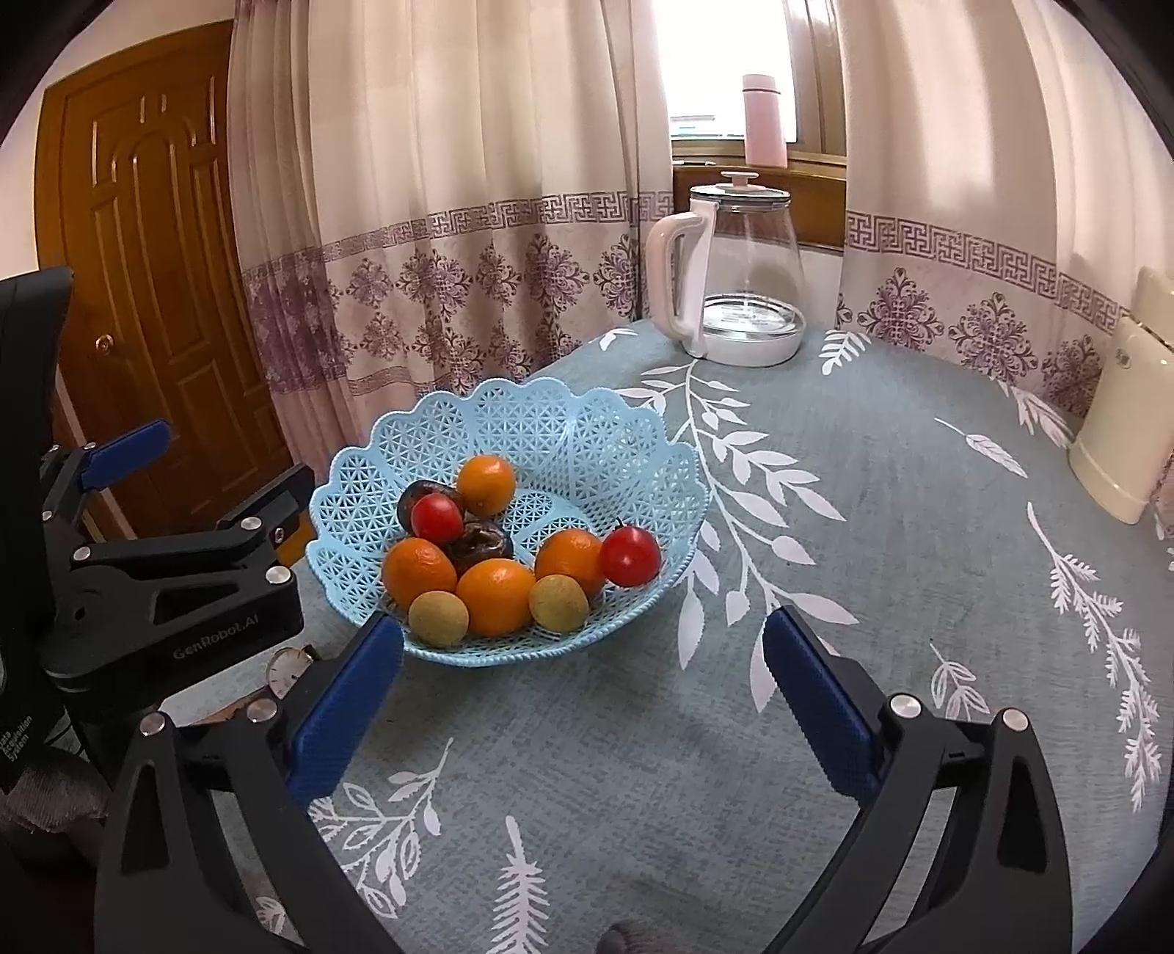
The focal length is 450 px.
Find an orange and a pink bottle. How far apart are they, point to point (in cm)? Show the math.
Orange: pixel (495, 588), depth: about 20.1 cm
Pink bottle: pixel (768, 117), depth: about 45.3 cm
Gap in the image plane: about 65.7 cm
Depth gap = 45.3 - 20.1 = 25.2 cm
Distance = sqrt(gap in the image plane^2 + depth gap^2) = sqrt(65.7^2 + 25.2^2) = 70.4 cm
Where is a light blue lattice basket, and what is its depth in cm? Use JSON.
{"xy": [593, 461], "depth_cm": 30.5}
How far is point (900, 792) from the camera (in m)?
0.044
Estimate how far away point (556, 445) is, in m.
0.317
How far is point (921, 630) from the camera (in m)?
0.188
